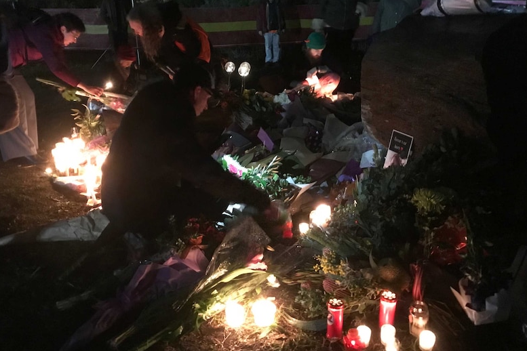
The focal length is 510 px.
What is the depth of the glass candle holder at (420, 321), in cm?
254.1
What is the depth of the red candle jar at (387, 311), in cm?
256.4
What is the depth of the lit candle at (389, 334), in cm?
250.4
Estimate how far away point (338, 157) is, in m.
4.734
